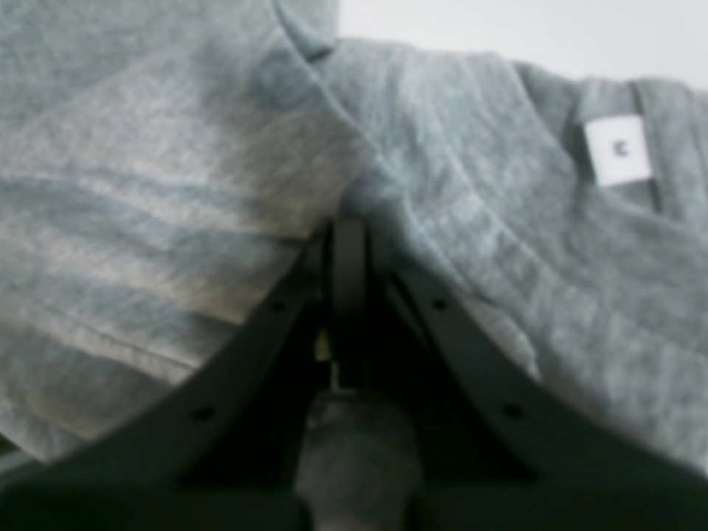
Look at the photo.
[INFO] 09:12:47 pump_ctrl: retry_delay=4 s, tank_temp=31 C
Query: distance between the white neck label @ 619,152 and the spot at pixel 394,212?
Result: 2.3 inches
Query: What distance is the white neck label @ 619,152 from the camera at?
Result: 4.0 inches
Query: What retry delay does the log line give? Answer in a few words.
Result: 4 s
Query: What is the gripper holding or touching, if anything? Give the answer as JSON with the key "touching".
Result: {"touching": "grey fabric"}
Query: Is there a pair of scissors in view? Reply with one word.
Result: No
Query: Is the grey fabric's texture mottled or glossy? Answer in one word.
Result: Mottled
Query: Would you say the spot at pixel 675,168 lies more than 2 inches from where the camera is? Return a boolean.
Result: true
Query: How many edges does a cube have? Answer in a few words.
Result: Twelve edges
